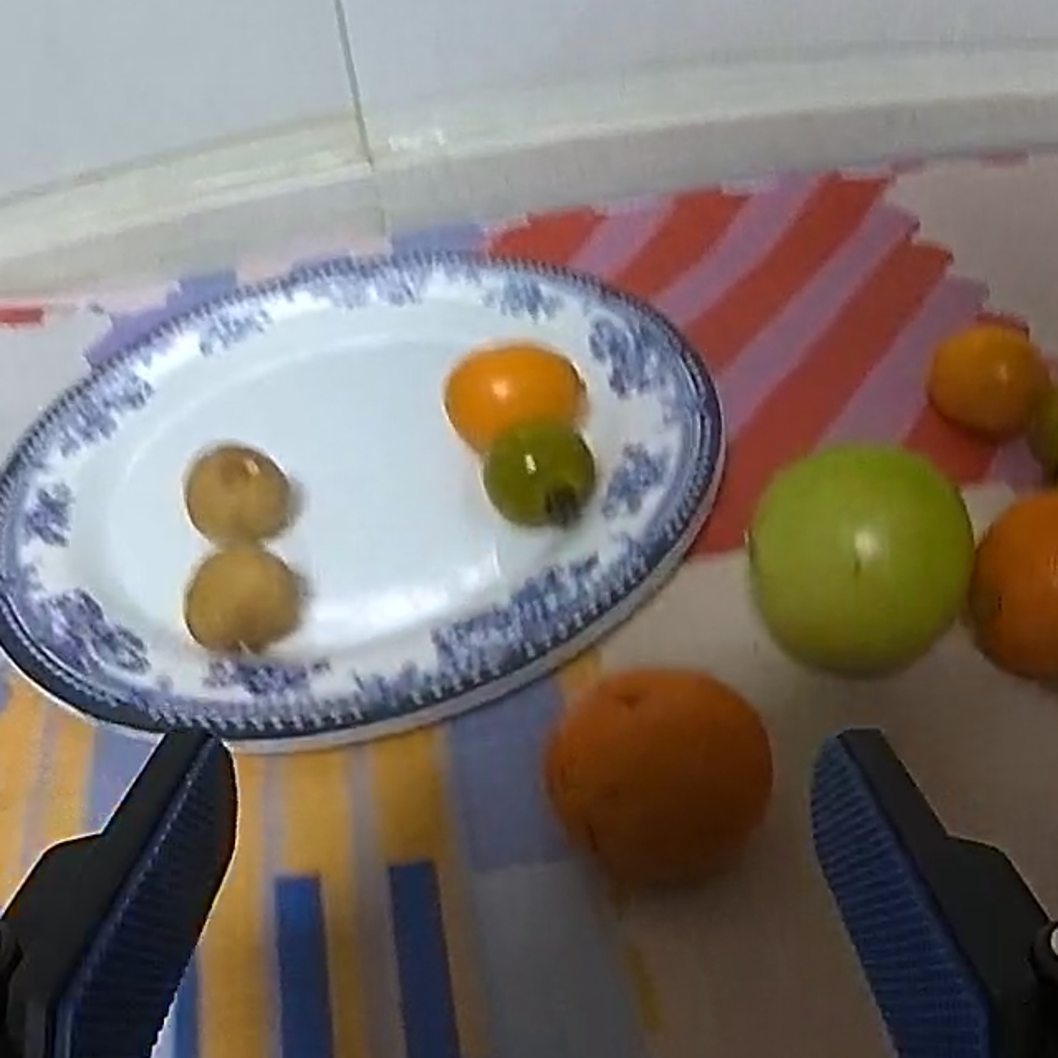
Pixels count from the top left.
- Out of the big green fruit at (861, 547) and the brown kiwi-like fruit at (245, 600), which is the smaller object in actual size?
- The brown kiwi-like fruit
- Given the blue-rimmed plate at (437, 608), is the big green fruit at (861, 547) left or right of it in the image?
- Right
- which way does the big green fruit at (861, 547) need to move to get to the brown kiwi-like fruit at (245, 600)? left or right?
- Left
